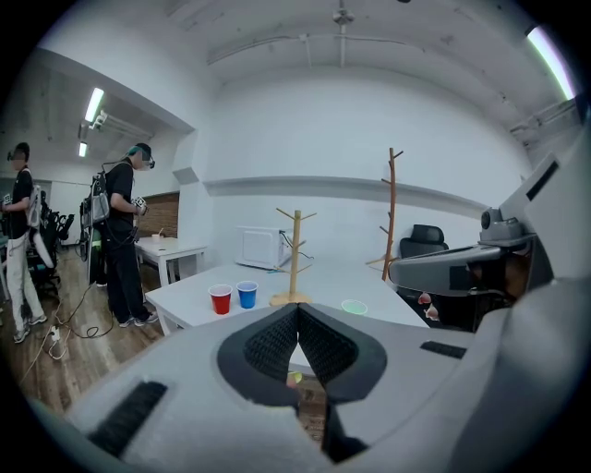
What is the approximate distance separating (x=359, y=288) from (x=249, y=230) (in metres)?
0.69

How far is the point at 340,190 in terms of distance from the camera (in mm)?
1274

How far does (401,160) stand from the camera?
1.00m

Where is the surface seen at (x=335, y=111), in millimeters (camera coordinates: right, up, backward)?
(401, 1221, -1085)

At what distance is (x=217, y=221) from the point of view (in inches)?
61.69

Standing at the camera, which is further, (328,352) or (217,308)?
(217,308)

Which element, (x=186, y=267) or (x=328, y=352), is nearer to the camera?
(x=328, y=352)

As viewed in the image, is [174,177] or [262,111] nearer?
[262,111]

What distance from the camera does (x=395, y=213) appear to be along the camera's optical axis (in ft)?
3.82

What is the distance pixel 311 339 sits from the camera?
0.278 ft

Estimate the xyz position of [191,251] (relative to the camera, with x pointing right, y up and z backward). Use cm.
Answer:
(-101.6, -17.0, -118.1)

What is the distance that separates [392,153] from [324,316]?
1.33m

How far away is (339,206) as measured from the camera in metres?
1.28

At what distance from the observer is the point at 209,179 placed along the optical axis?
1424mm

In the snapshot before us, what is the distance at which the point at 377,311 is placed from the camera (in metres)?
0.43

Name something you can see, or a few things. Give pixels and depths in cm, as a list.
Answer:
- mug tree [294,257]: 47.1 cm

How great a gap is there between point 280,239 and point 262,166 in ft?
2.84

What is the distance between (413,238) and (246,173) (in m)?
1.76
